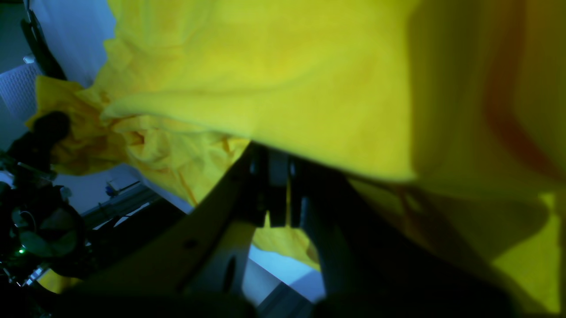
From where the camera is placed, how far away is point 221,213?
0.07 meters

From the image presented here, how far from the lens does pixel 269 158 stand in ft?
0.30

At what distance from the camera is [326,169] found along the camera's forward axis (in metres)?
0.09

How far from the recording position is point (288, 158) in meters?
0.09

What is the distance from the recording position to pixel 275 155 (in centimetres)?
9.3

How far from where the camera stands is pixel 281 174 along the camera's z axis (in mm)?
92

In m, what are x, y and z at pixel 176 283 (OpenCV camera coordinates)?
(-0.021, 0.024, 0.047)

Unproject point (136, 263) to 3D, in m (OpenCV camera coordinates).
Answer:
(-0.032, 0.022, 0.052)

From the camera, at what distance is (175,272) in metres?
0.05

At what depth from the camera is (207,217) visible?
6.6cm

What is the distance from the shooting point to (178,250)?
0.06 meters
